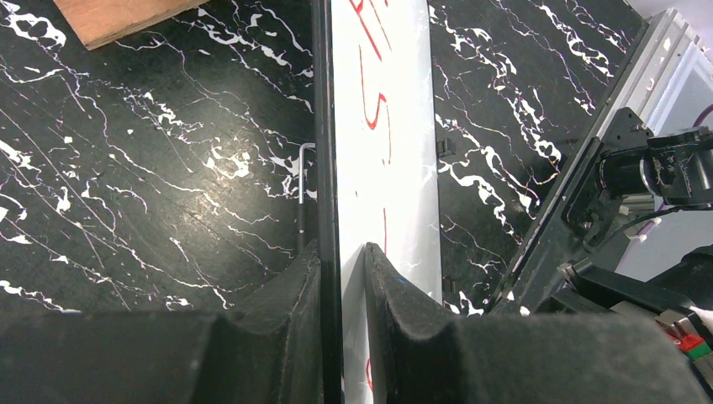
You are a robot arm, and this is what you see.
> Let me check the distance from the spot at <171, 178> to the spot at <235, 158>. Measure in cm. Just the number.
6
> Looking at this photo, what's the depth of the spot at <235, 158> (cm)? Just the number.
35
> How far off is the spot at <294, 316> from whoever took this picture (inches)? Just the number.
3
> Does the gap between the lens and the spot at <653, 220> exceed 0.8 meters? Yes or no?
No
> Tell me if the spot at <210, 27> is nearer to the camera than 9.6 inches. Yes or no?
No
